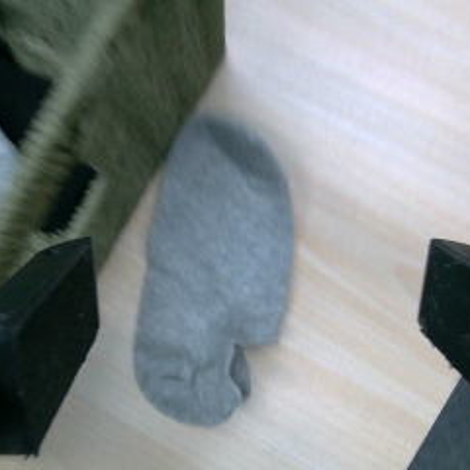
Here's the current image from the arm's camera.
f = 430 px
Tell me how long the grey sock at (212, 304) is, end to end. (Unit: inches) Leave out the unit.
6.1

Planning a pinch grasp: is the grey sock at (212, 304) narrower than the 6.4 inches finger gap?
Yes.

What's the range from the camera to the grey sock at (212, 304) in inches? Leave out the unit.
8.8

